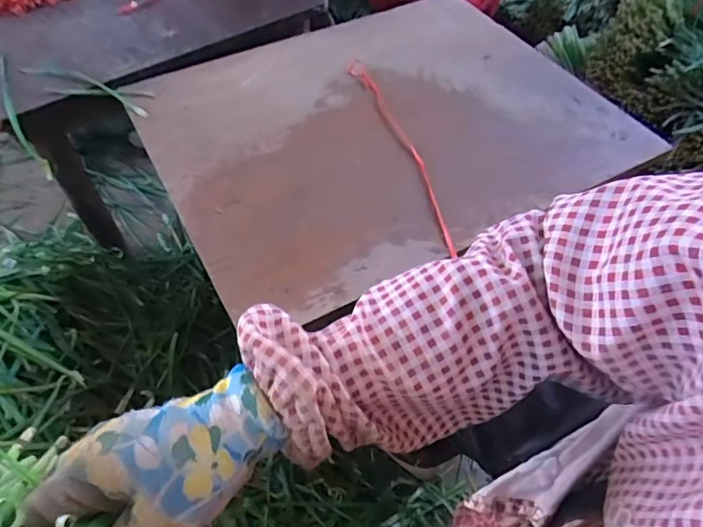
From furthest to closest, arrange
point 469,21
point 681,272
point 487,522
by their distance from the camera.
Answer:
point 469,21
point 487,522
point 681,272

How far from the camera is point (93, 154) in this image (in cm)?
118.7

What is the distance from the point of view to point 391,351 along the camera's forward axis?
272mm

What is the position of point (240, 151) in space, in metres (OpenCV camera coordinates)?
(-0.138, -0.138, 0.626)

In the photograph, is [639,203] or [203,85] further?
[203,85]

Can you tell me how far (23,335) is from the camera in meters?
0.617

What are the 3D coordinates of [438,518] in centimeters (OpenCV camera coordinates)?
(12.8, 37.5, 71.8)

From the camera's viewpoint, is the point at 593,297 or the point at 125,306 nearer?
the point at 593,297

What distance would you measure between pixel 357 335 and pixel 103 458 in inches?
5.35

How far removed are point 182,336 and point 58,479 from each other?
0.581 metres

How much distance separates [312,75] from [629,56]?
2.198 feet

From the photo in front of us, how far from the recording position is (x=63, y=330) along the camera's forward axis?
0.662 metres

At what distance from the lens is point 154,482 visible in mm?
232

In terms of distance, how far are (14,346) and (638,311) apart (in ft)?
2.162

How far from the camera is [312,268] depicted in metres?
0.516

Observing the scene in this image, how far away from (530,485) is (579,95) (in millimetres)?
529

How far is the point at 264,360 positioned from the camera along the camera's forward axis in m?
0.251

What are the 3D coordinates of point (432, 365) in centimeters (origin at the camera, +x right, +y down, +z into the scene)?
(4.4, 5.6, 27.1)

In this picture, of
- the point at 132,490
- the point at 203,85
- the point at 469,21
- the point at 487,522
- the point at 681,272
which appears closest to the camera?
the point at 681,272

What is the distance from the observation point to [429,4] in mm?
843

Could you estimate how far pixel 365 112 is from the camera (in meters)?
0.679

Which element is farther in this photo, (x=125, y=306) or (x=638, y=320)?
(x=125, y=306)

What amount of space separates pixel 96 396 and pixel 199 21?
565 mm
